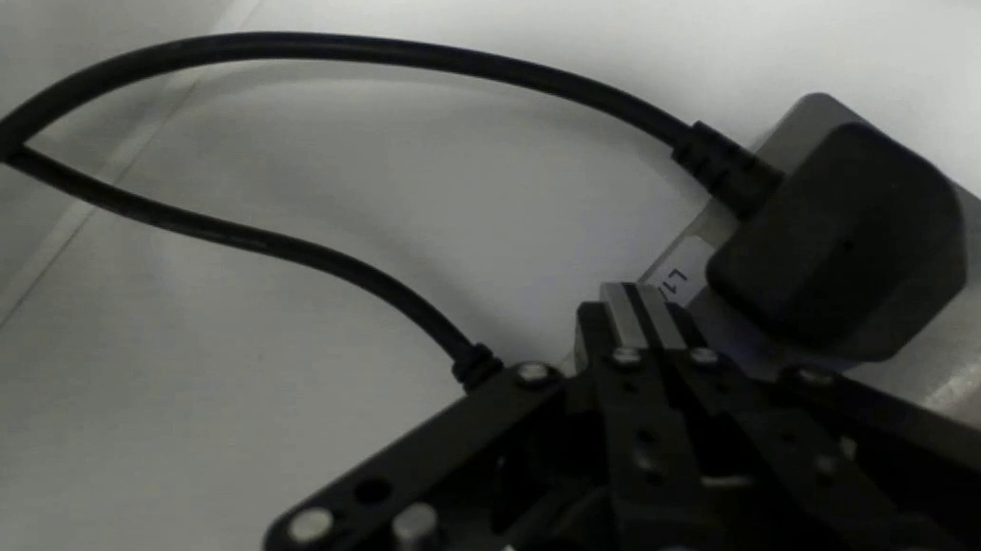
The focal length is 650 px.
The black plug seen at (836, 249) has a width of 0.05 m.
